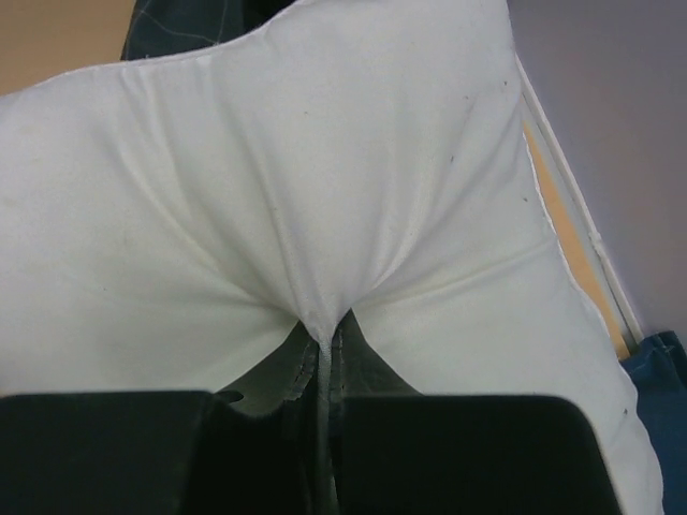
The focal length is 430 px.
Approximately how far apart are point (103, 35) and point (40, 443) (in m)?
0.633

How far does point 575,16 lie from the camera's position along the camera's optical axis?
1.548 feet

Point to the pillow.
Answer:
(300, 203)

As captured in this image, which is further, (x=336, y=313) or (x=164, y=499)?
(x=336, y=313)

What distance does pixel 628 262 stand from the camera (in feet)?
1.689

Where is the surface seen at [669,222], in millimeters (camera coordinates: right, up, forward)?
(346, 41, 449)

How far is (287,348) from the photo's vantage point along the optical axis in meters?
0.102

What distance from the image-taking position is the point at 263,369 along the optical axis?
90mm

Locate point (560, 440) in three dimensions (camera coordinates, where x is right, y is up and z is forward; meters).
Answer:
(0.016, -0.013, 0.031)

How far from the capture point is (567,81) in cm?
51.3

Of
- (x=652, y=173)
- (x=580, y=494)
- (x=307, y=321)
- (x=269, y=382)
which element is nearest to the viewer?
(x=580, y=494)

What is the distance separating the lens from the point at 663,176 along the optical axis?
43.7cm

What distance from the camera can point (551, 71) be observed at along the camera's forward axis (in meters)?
0.531

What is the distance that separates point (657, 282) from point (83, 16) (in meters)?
0.765

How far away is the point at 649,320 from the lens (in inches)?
20.12

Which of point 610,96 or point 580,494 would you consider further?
point 610,96

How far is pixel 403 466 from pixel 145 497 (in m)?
0.018

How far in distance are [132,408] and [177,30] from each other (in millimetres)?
586
